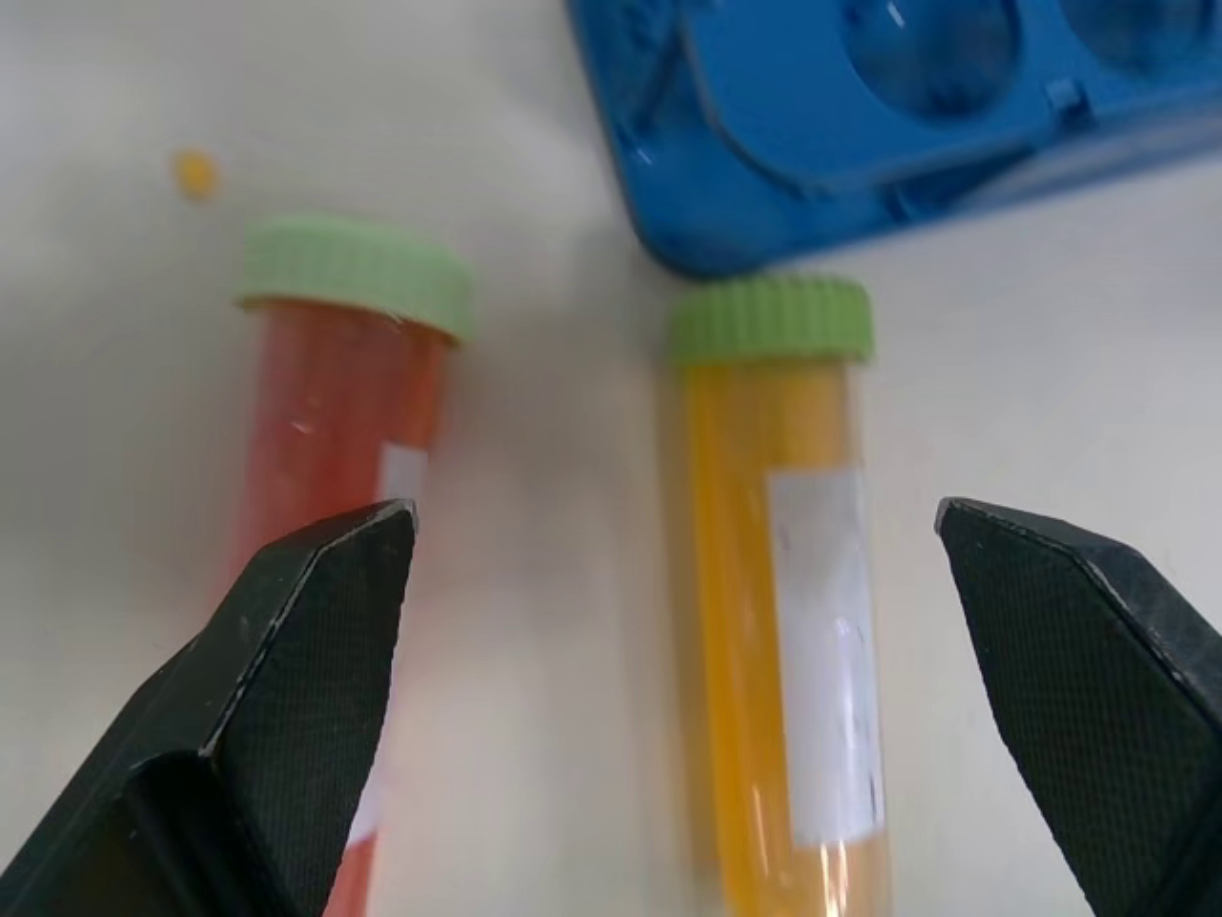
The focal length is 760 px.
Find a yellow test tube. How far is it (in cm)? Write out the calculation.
Position in the image: (766, 352)
Edges: (700, 601), (870, 596)
Size in the image = √((870 - 700)² + (601 - 596)²) = 170 px
Physical size ≈ 2.7 cm
Distance = focal length · physical size / size in the image = 760 · 2.7 / 170 = 12.1 cm
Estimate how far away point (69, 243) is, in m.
0.12
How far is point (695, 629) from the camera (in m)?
0.14
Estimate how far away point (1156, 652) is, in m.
0.06
